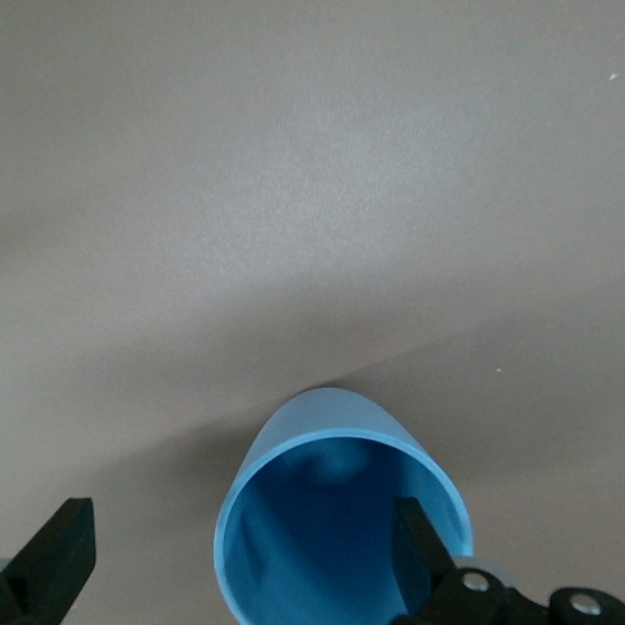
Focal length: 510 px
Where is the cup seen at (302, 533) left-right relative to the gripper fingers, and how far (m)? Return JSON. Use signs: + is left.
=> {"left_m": -0.022}
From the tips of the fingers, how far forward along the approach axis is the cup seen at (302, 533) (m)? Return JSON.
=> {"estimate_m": 0.060}
